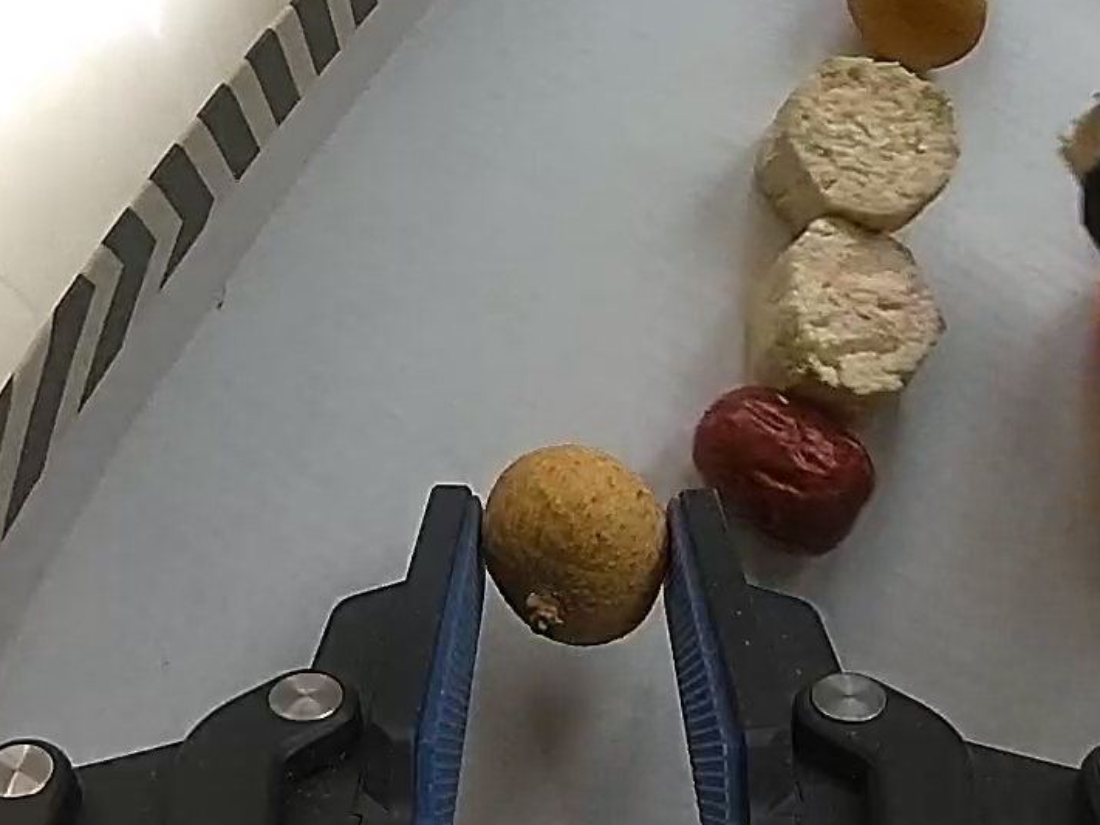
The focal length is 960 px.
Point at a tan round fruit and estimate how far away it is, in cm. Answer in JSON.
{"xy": [577, 542], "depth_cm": 10.8}
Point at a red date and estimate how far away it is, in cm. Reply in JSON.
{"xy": [786, 469], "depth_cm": 13.1}
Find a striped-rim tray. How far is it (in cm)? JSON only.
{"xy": [211, 152], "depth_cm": 12.7}
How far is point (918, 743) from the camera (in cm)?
7.1
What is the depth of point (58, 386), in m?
0.117
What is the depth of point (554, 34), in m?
0.171
